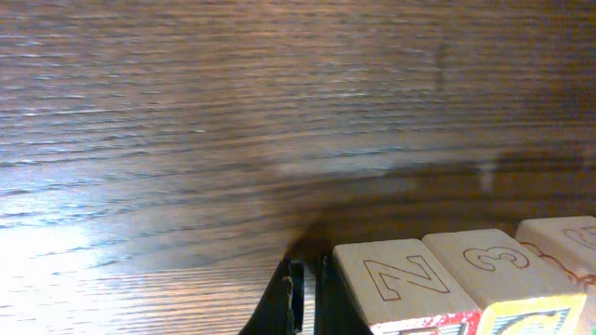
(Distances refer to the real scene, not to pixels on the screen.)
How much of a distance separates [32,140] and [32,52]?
0.81 inches

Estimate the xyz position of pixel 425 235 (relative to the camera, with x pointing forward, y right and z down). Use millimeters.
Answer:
(100, 42, 23)

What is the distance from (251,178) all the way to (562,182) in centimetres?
10.4

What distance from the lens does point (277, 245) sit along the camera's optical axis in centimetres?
9.3

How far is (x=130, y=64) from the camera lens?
2.70 inches

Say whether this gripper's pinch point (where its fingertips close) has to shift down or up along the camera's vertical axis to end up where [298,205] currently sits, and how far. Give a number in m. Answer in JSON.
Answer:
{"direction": "up", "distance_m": 0.023}

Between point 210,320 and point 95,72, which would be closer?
point 95,72

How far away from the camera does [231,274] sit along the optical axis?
0.310 ft

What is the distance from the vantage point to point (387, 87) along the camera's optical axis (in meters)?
0.08

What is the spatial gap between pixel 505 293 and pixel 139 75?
0.11m

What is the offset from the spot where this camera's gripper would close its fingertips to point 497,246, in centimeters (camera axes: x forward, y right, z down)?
(0.1, 6.5, -0.9)

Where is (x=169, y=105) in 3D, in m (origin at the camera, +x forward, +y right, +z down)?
(0.073, -0.031, -0.015)

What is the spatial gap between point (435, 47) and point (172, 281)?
0.329 ft

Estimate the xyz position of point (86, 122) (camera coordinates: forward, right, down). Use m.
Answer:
(0.072, -0.051, -0.011)

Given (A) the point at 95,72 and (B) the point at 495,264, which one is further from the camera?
(B) the point at 495,264

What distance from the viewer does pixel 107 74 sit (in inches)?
2.70

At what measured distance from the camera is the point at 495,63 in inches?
3.24

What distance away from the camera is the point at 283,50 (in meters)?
0.07

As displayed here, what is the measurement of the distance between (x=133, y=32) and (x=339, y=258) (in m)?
0.08

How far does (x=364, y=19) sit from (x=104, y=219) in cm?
8.5

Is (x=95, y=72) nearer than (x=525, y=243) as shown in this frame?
Yes

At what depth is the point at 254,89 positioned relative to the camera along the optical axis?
75 mm

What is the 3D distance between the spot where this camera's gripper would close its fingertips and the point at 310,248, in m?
0.01

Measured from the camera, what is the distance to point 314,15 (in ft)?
0.23

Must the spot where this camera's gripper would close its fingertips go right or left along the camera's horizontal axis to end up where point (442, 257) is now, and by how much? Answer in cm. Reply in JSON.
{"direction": "right", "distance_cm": 4.5}
